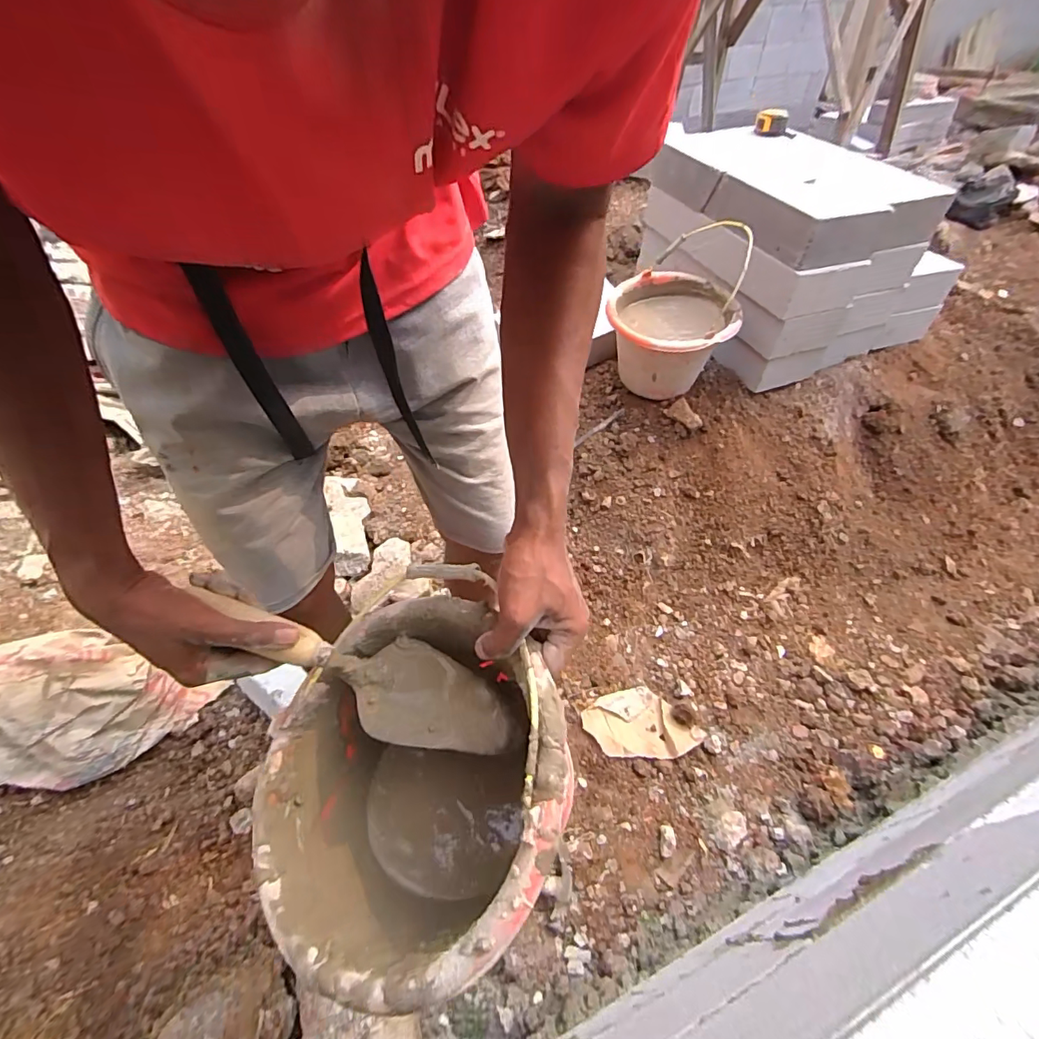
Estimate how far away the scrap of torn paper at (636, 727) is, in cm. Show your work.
Edge pixels: (582, 728), (701, 728)
Real size ≈ 23.5 cm
Size in pixels = 701 − 582 = 119 px
Focal length ≈ 500 px
Depth = focal length × real size / size in pixels = 500 × 23.5 / 119 = 98.7 cm
